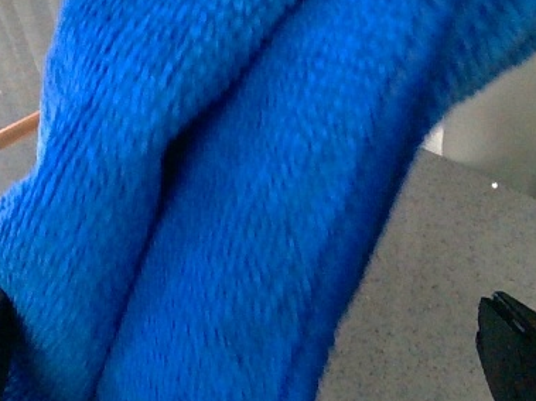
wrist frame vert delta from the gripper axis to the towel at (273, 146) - Up by 1.4 inches.
